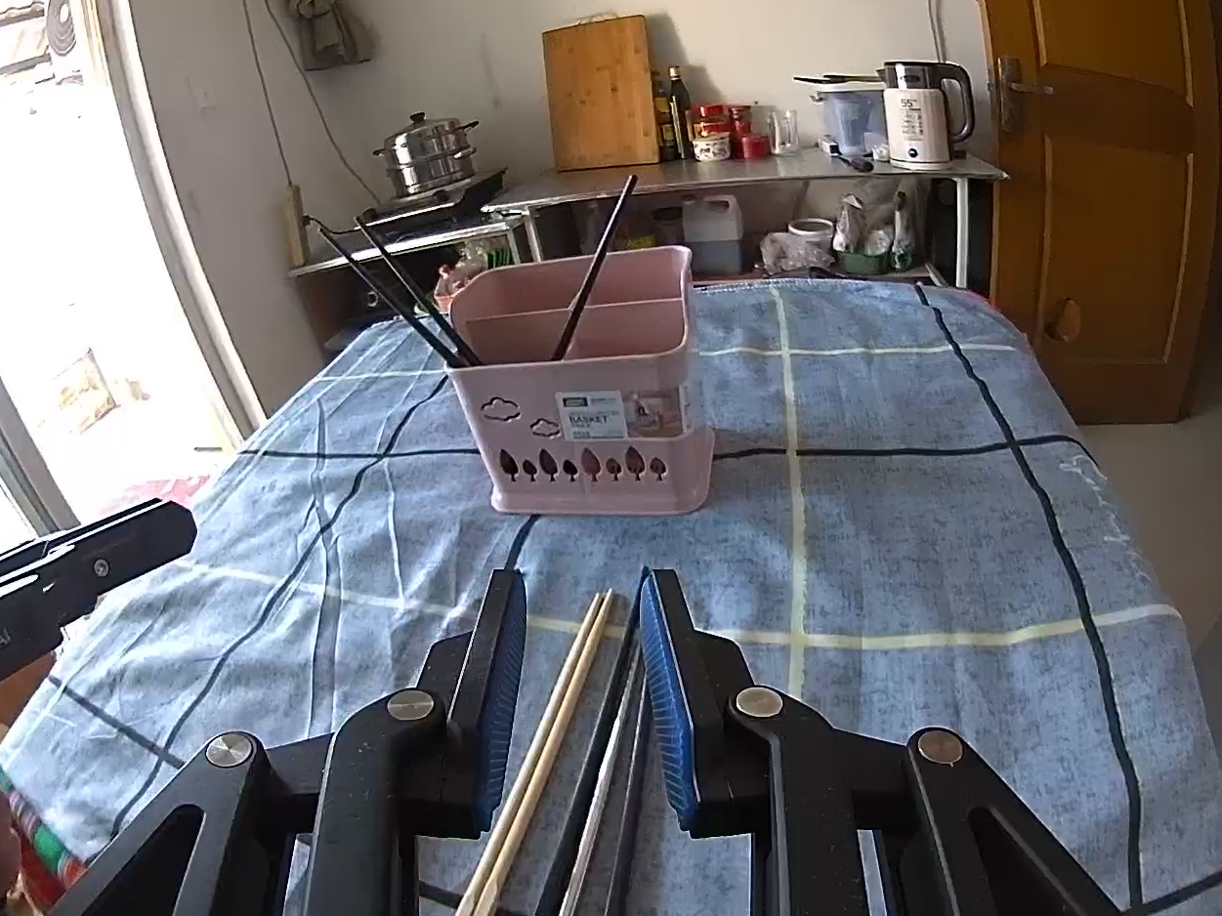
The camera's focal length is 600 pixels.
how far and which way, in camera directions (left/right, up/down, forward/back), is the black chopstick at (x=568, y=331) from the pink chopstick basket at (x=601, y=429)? left: 0.019 meters, then up: 0.056 meters, then back: 0.015 meters
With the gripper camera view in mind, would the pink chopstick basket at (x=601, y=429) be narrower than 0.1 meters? no
